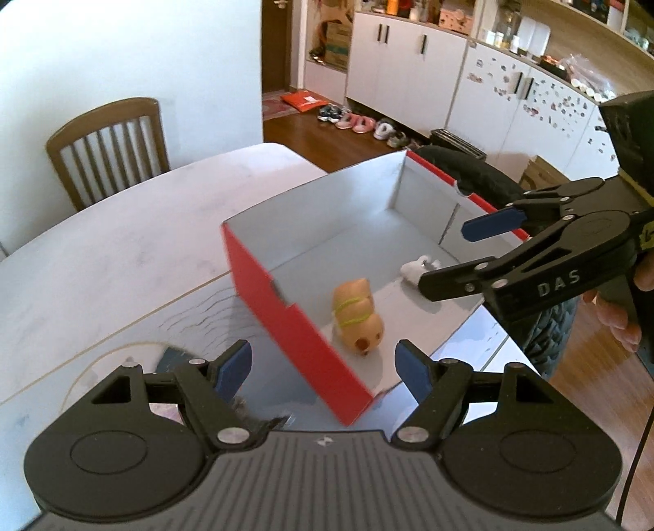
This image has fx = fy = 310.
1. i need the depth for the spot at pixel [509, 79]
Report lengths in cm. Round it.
120
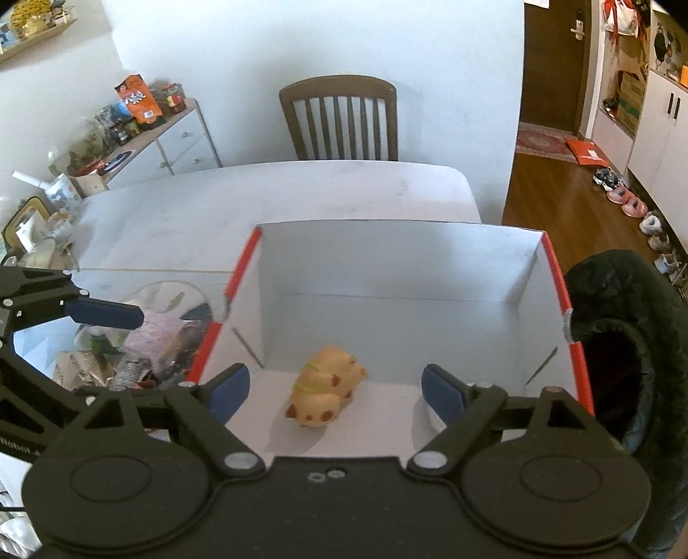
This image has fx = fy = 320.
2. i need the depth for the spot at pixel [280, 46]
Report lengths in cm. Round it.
81
